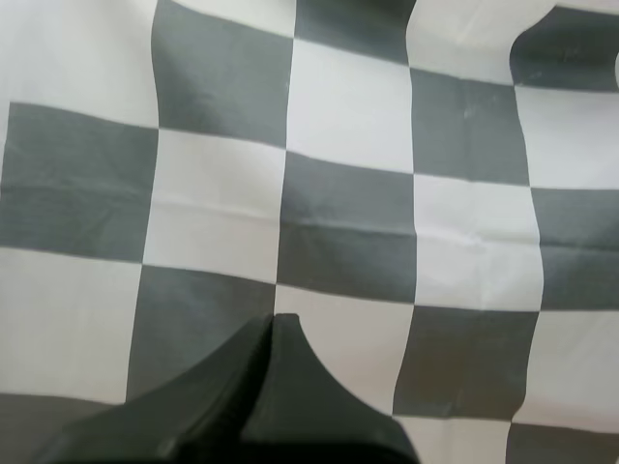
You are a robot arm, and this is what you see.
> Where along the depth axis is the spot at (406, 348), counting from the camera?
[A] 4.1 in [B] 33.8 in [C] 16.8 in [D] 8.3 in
[C] 16.8 in
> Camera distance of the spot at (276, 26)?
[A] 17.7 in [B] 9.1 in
[A] 17.7 in
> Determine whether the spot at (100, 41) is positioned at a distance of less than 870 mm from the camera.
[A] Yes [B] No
[A] Yes
